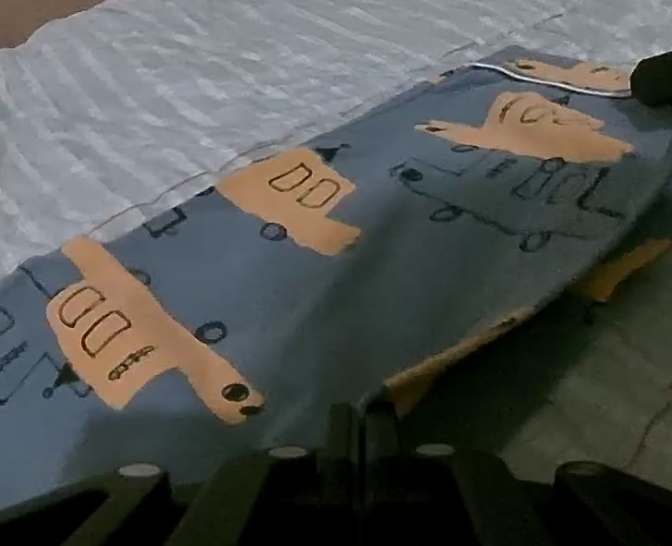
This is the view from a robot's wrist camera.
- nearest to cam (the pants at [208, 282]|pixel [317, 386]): pixel [317, 386]
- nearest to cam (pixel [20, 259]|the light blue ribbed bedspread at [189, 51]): pixel [20, 259]
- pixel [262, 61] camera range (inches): 14
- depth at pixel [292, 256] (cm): 22
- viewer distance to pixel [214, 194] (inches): 10
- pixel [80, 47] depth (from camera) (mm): 400
